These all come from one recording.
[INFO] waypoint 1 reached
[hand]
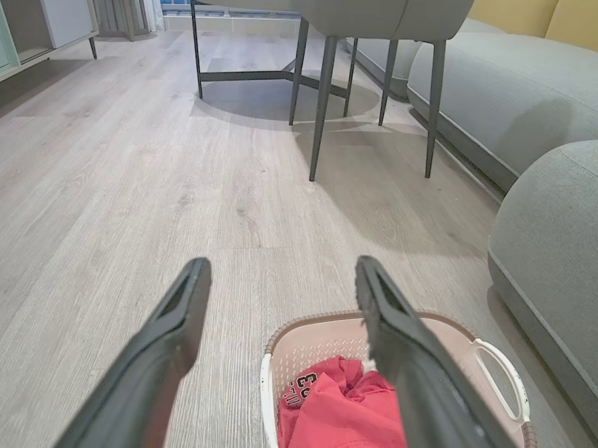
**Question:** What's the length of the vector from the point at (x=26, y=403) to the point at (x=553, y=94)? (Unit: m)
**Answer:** 1.295 m

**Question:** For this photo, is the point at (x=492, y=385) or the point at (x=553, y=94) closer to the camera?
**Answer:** the point at (x=492, y=385)

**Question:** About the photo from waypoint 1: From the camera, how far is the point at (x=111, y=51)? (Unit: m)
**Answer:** 2.489 m

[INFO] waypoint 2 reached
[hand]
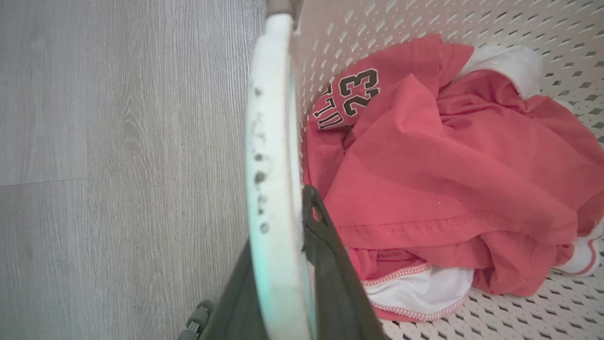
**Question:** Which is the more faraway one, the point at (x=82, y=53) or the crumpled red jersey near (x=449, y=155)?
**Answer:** the point at (x=82, y=53)

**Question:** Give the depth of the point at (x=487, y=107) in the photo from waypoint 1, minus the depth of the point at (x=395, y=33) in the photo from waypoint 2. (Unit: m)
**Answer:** 0.985 m

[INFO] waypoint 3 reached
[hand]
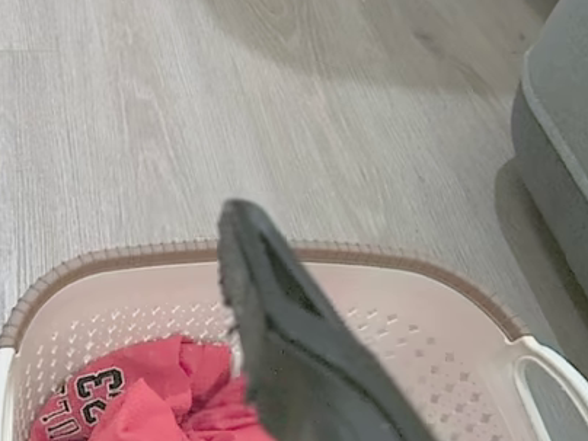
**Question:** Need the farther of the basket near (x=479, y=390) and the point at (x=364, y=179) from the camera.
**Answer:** the point at (x=364, y=179)

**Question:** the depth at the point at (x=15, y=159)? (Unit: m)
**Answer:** 0.581 m

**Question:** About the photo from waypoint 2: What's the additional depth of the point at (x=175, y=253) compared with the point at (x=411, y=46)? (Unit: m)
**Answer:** 0.189 m

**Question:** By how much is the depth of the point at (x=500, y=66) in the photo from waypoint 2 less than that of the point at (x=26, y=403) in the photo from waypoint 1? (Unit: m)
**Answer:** 0.371 m

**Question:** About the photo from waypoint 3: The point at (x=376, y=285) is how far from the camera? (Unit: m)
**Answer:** 0.468 m

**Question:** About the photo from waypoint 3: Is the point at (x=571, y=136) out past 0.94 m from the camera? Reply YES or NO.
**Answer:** NO

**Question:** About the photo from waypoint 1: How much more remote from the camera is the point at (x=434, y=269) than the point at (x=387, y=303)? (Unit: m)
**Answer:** 0.746 m

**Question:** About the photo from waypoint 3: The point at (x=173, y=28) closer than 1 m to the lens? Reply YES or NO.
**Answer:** YES

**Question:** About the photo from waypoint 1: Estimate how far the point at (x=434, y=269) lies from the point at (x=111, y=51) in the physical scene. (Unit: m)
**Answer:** 2.684 m

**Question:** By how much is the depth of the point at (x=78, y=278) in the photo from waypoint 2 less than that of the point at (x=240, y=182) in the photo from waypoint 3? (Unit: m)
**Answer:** 0.305 m

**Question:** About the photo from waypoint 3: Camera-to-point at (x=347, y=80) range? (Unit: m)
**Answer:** 0.774 m

